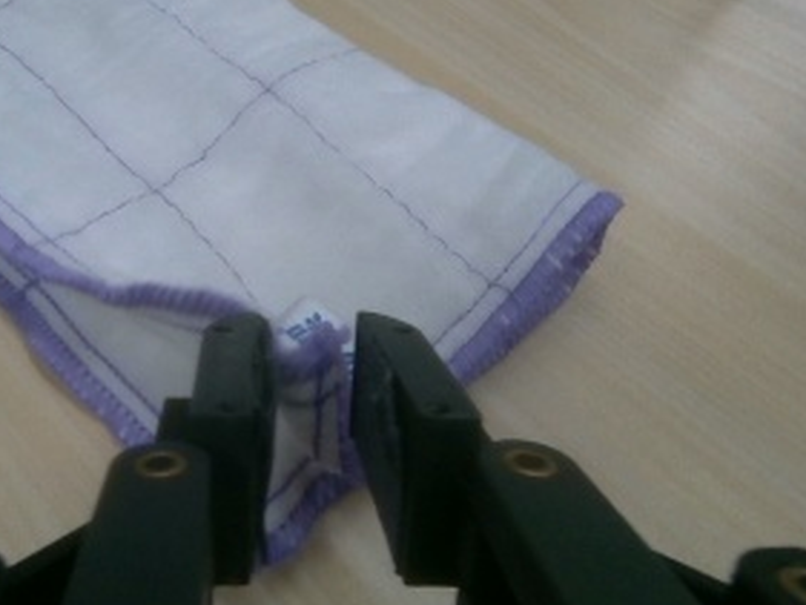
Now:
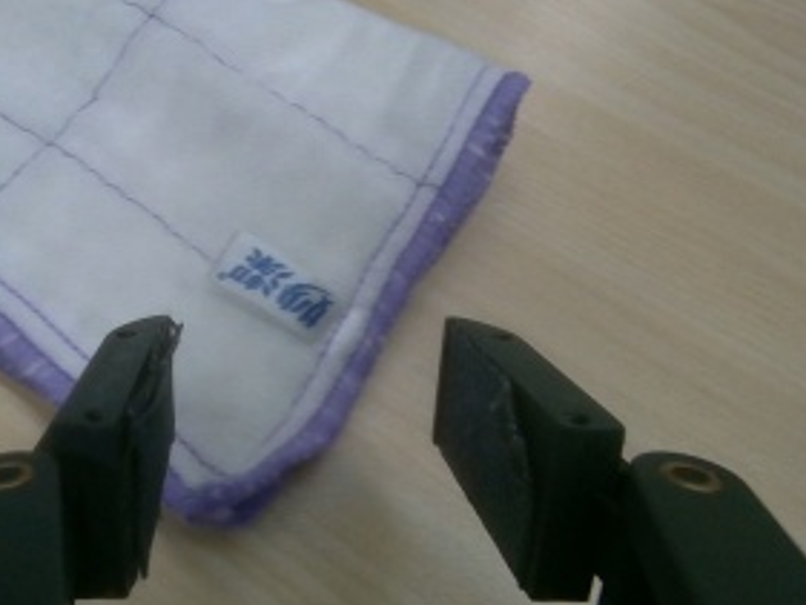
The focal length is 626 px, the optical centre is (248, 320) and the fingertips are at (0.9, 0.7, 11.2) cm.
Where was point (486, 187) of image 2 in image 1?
[563, 299]
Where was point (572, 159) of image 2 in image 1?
[663, 285]
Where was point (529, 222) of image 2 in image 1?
[605, 340]
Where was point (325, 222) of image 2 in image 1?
[389, 303]
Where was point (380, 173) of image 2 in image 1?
[454, 267]
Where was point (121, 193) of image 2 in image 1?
[210, 246]
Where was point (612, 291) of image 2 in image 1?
[683, 428]
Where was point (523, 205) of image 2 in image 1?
[602, 322]
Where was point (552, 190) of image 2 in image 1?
[634, 313]
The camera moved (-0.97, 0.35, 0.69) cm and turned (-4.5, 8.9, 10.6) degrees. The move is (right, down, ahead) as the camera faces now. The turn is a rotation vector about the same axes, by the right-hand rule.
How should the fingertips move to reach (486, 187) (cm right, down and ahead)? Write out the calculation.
In image 1: (563, 299)
Lens distortion: small
Corrected for the turn = (563, 299) rotated by (4.5, -8.9, -10.6) degrees = (439, 206)
Shift in x = 439 - 486 = -47 px
Pixels from centre = 439 - 248 = 191 px
Depth = (focal length * move right - pixels from centre * move ahead) / shift = (626 * (-0.97) - 191 * 0.69) / (-47) = (-607.22 - 131.79) / (-47) = -739.01 / (-47) = 15.7 cm
Right of the camera = (x - centre x) * depth / focal length = (486 - 248) * 15.7 / 626 = 6.0 cm
Down from the camera = (y - centre y) * depth / focal length = (187 - 320) * 15.7 / 626 = -3.3 cm
Offset = (right, down, depth) - fingertips = (6.0, -3.3, 15.7) - (0.9, 0.7, 11.2) = (5.1, -4.0, 4.5) cm
Is that point where the fingertips would close? no
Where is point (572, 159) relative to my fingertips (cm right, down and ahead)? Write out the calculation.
In image 1: (663, 285)
Lens distortion: small
Corrected for the turn = (663, 285) rotated by (4.5, -8.9, -10.6) degrees = (523, 178)
Shift in x = 523 - 572 = -49 px
Pixels from centre = 523 - 248 = 275 px
Depth = (focal length * move right - pixels from centre * move ahead) / shift = (626 * (-0.97) - 275 * 0.69) / (-49) = (-607.22 - 189.75) / (-49) = -796.97 / (-49) = 16.3 cm
Right of the camera = (x - centre x) * depth / focal length = (572 - 248) * 16.3 / 626 = 8.4 cm
Down from the camera = (y - centre y) * depth / focal length = (159 - 320) * 16.3 / 626 = -4.2 cm
Offset = (right, down, depth) - fingertips = (8.4, -4.2, 16.3) - (0.9, 0.7, 11.2) = (7.5, -4.9, 5.1) cm
Is that point where the fingertips would close? no
